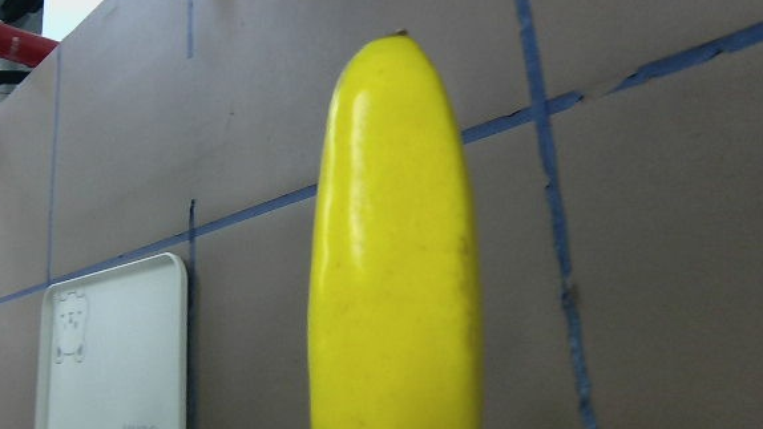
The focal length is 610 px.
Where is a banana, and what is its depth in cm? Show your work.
Location: (395, 324)
Edge pixels: (310, 286), (479, 286)
Apparent size = 479 − 310 = 169 px
Physical size ≈ 3.7 cm
Distance from the camera = focal length × physical size / apparent size = 610 × 3.7 / 169 = 13.4 cm
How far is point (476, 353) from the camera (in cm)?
12.6
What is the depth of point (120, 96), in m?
0.827
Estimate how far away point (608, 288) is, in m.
0.339
